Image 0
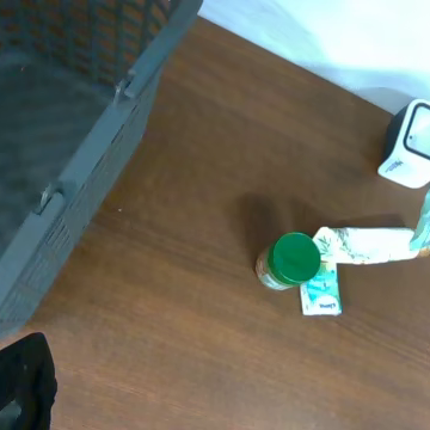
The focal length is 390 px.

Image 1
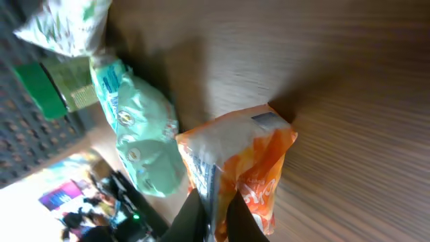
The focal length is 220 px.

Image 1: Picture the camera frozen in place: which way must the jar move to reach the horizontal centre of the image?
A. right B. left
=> A.
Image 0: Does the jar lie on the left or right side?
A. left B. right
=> B.
